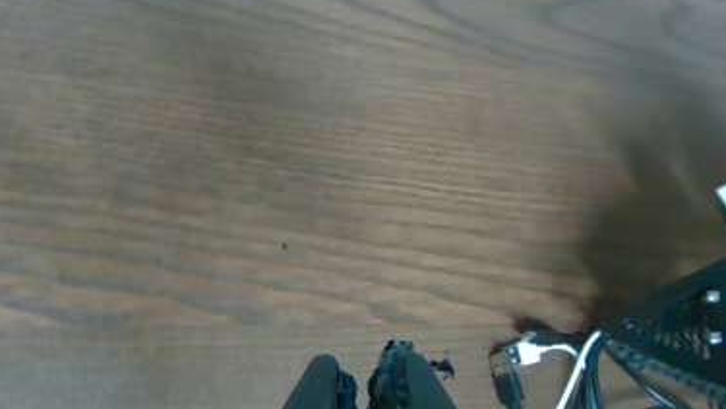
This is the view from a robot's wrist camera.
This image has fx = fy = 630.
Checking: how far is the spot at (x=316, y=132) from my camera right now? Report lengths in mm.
Looks like 401 mm.
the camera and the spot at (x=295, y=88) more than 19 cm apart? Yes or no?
yes
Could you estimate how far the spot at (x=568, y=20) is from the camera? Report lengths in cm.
Depth: 51.1 cm.
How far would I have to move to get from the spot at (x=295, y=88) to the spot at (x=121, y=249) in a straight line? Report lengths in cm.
Straight line: 14.7 cm.
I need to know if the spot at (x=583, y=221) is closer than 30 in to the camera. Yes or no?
yes
